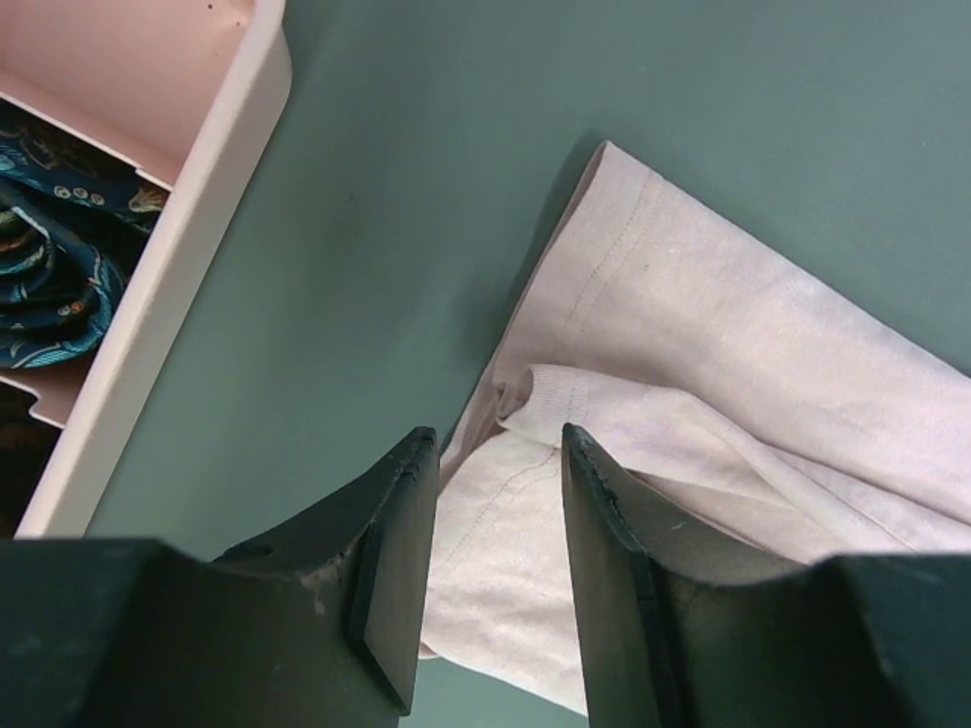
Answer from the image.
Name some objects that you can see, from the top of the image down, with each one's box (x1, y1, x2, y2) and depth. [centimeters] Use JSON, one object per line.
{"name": "dark blue patterned cloth", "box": [0, 102, 165, 369], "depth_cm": 13.9}
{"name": "pink cloth", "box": [423, 144, 971, 711], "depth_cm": 24.5}

